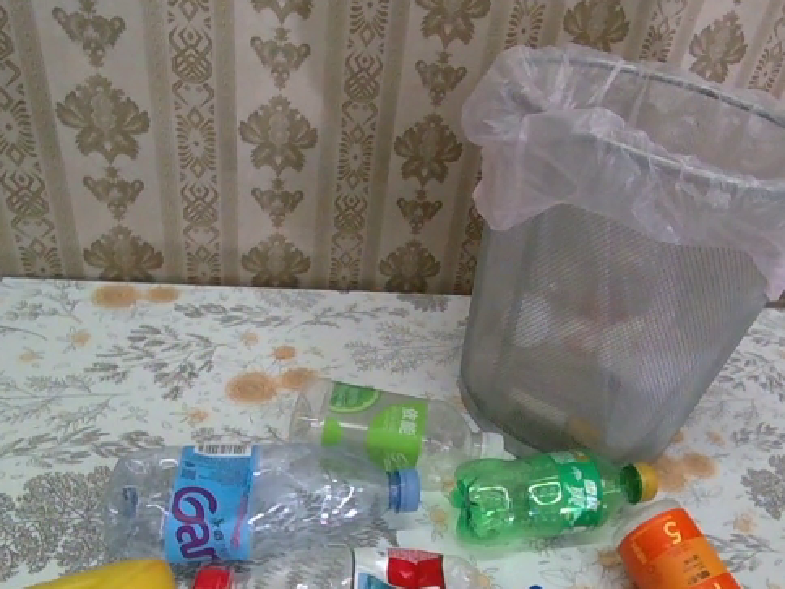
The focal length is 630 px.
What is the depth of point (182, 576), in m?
0.396
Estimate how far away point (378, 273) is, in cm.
69.7
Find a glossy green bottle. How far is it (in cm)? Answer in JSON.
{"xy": [544, 497], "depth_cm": 44.6}
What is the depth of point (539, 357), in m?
0.473
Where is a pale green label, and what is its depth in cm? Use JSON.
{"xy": [381, 424], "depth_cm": 46.2}
